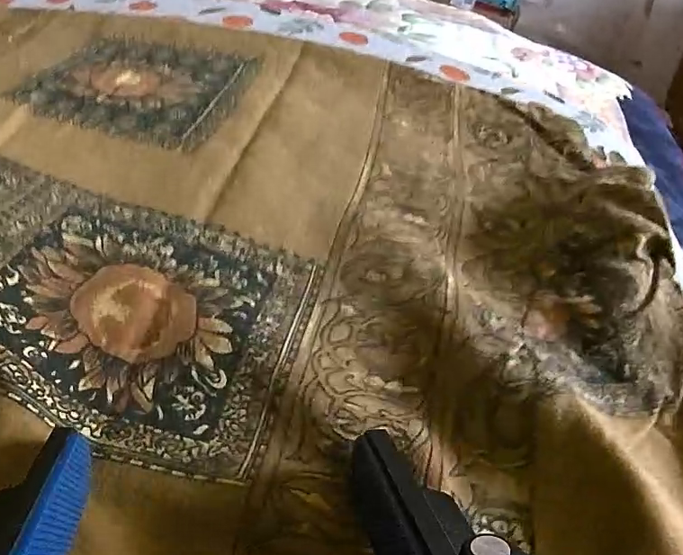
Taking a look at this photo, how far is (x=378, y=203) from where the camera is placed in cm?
18.7

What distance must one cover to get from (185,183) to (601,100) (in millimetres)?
1207

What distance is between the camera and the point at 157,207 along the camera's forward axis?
0.535 ft

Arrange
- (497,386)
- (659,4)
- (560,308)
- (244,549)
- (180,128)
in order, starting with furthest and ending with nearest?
(659,4)
(180,128)
(560,308)
(497,386)
(244,549)

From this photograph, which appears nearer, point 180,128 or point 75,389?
point 75,389

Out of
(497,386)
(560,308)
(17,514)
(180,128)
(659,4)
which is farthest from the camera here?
(659,4)

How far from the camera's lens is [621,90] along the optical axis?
1.19m

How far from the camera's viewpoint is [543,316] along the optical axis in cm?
16.0

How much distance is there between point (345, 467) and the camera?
118 mm

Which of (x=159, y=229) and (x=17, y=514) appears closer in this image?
(x=17, y=514)

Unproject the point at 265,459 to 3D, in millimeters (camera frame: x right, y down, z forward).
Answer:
(-16, 39, 117)

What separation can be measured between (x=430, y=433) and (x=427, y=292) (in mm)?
42

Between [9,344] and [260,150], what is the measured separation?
0.368 ft

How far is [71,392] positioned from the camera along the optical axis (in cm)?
11.6

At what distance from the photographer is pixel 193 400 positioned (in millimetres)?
123

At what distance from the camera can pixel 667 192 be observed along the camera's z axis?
0.93 m

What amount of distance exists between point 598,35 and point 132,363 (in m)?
2.12

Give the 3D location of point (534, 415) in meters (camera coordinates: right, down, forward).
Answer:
(0.048, 0.032, 0.130)

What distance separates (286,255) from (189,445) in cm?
6.3

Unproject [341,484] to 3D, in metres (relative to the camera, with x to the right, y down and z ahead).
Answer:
(0.001, 0.044, 0.115)

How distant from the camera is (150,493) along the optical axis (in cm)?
10.7

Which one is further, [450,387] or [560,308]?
[560,308]

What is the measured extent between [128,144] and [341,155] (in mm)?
77
